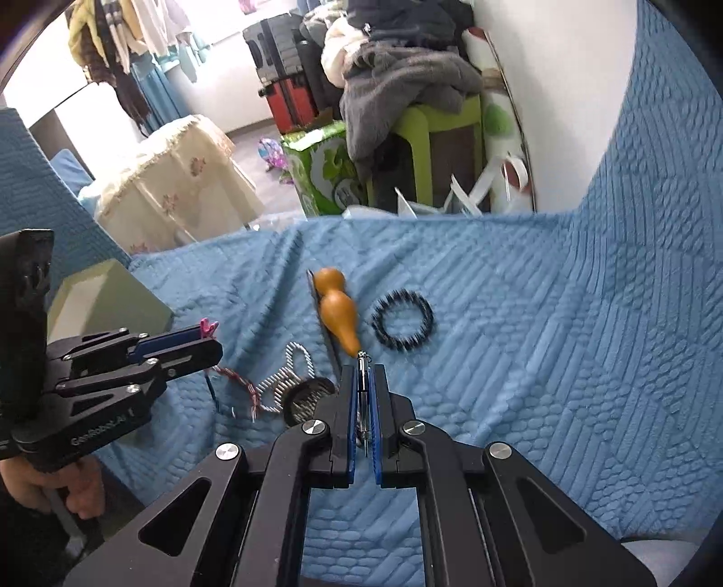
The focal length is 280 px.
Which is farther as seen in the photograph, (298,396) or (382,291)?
(382,291)

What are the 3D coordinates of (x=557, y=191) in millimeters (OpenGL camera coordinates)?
(394, 218, -414)

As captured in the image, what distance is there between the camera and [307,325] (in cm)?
24.8

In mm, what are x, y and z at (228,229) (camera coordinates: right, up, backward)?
(-422, 232, -803)

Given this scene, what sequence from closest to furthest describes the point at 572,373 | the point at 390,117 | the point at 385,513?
1. the point at 385,513
2. the point at 572,373
3. the point at 390,117

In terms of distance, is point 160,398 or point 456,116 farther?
point 456,116

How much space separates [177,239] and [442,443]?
2.367 ft

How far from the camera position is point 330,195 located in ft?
2.578

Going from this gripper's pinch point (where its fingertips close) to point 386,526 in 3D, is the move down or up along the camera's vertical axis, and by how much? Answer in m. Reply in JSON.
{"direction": "down", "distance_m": 0.122}

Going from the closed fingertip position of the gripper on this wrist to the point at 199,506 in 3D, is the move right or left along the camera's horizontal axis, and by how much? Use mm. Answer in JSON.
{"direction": "left", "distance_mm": 44}

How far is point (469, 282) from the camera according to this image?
248mm

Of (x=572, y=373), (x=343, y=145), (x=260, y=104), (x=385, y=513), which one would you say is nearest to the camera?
(x=385, y=513)

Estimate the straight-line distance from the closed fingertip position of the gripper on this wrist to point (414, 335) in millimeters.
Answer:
107

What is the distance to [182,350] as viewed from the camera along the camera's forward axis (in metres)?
0.139

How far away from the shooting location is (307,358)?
0.747 ft

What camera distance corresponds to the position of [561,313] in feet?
0.695

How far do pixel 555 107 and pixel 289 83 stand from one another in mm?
1365

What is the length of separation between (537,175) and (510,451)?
646mm

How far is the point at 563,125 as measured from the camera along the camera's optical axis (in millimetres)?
322

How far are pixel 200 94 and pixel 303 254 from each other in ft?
8.277

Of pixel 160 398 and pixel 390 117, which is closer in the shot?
pixel 160 398

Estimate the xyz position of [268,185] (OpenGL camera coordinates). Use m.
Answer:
(-0.451, 0.577, -1.246)

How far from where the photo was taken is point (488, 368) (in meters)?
0.201

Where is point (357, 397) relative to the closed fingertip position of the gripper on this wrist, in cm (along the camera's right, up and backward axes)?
(-0.2, -0.1, 2.5)

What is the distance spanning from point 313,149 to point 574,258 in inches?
25.62

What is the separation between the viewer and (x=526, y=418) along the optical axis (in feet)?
0.565

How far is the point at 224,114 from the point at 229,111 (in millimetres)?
55
